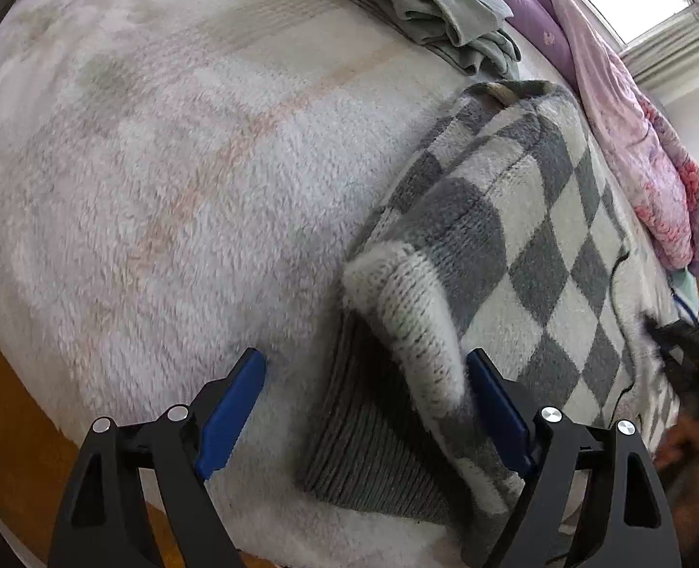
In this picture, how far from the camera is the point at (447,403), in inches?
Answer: ~4in.
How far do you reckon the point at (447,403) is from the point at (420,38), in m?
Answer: ~0.29m.
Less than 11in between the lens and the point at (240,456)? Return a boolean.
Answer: True
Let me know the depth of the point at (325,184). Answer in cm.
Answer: ~17cm.
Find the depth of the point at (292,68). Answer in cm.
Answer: ~18cm.
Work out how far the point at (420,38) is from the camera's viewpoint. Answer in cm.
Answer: ~20cm.
